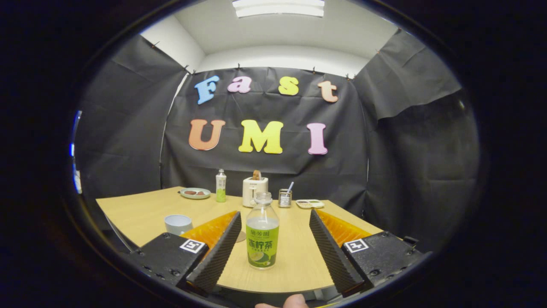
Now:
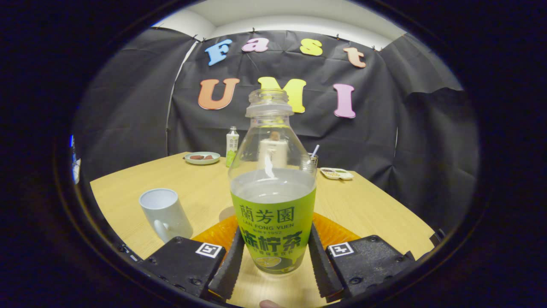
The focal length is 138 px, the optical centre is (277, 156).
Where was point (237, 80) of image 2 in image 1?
[223, 122]
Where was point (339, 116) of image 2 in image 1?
[313, 154]
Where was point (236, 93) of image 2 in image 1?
[222, 135]
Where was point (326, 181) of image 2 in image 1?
[300, 210]
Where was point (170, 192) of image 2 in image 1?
[184, 217]
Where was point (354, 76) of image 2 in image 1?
[327, 112]
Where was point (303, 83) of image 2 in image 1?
[281, 125]
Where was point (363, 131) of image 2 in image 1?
[335, 164]
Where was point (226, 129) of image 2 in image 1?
[214, 169]
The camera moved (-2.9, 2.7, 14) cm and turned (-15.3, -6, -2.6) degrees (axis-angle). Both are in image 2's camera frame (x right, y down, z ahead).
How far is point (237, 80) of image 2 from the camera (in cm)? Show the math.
In image 1: (223, 122)
Lens distortion: too large to triangulate
Depth by eye ~ 80.8 cm
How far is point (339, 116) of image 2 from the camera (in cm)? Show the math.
In image 1: (313, 154)
Lens distortion: too large to triangulate
Depth by eye ~ 79.3 cm
